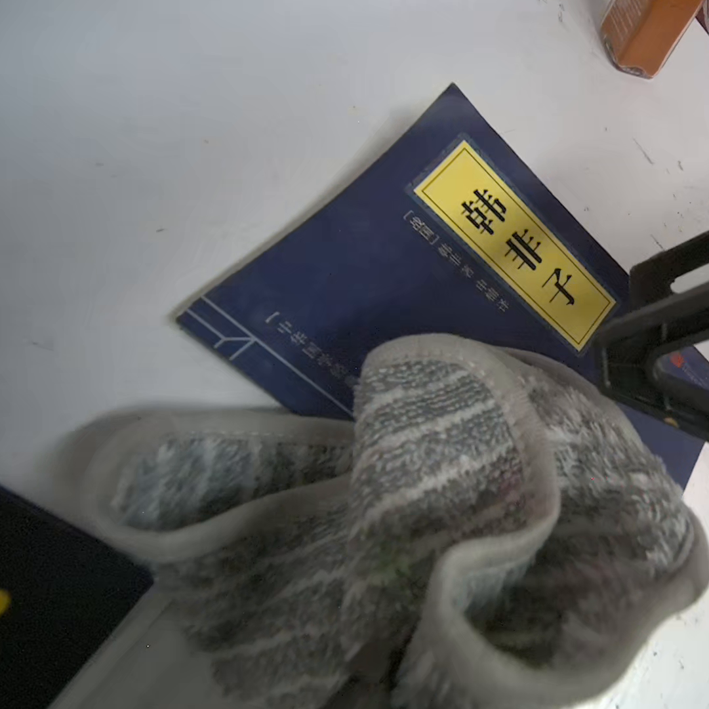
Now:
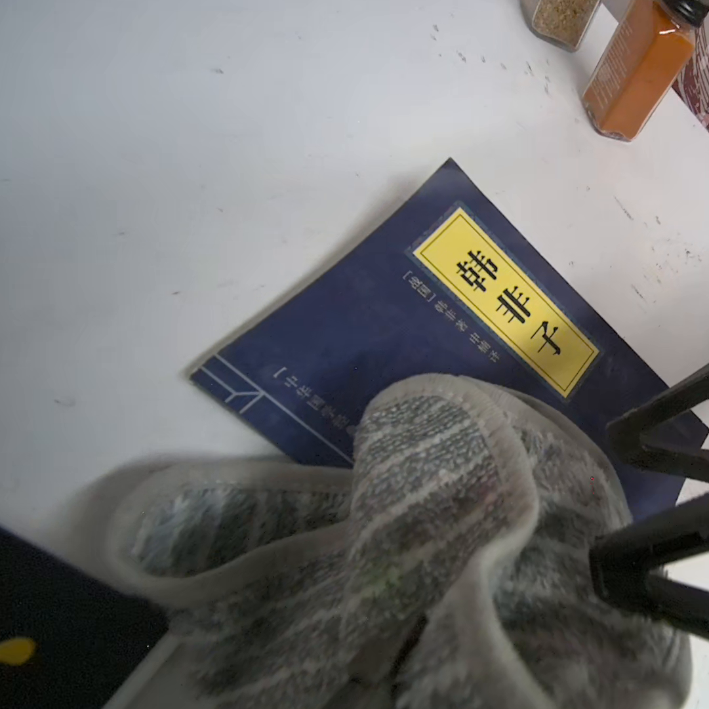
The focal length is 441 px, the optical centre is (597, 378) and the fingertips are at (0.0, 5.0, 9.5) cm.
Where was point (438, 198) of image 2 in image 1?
[440, 129]
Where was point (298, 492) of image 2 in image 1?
[293, 445]
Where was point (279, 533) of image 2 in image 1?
[275, 487]
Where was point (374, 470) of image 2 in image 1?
[384, 441]
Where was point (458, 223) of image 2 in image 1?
[462, 158]
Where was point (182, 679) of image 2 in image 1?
[175, 634]
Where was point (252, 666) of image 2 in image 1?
[249, 623]
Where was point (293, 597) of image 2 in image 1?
[291, 553]
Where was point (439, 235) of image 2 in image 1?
[441, 171]
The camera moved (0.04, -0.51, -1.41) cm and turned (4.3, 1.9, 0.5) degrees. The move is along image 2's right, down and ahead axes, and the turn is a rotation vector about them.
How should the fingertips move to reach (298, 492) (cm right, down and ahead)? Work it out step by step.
Same point in image 1: (293, 445)
Lens distortion: small
Corrected for the turn = (293, 445) rotated by (-4.3, -1.9, -0.5) degrees = (267, 484)
Shift in x = 267 - 298 = -31 px
Pixels from centre = 267 - 597 = -330 px
Depth = (focal length * move right - pixels from centre * move ahead) / shift = (441 * 0.04 - (-330) * (-1.41)) / (-31) = (17.64 - 465.3) / (-31) = -447.66 / (-31) = 14.4 cm
Right of the camera ≈ -9.8 cm
Down from the camera ≈ 3.5 cm
From the fingertips = (right, down, depth) - fingertips = (-9.8, 3.5, 14.4) - (0.0, 5.0, 9.5) = (-9.8, -1.5, 4.9) cm
Would closing now pinch that exact spot? no
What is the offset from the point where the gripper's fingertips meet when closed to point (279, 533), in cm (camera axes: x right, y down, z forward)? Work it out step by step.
Same point in image 1: (275, 487)
Lens distortion: small
Corrected for the turn = (275, 487) rotated by (-4.3, -1.9, -0.5) degrees = (246, 529)
Shift in x = 246 - 279 = -33 px
Pixels from centre = 246 - 597 = -351 px
Depth = (focal length * move right - pixels from centre * move ahead) / shift = (441 * 0.04 - (-351) * (-1.41)) / (-33) = (17.64 - 494.91) / (-33) = -477.27 / (-33) = 14.5 cm
Right of the camera ≈ -10.5 cm
Down from the camera ≈ 4.8 cm
From the fingertips = (right, down, depth) - fingertips = (-10.5, 4.8, 14.5) - (0.0, 5.0, 9.5) = (-10.5, -0.2, 5.0) cm
Would closing now pinch that exact spot? no
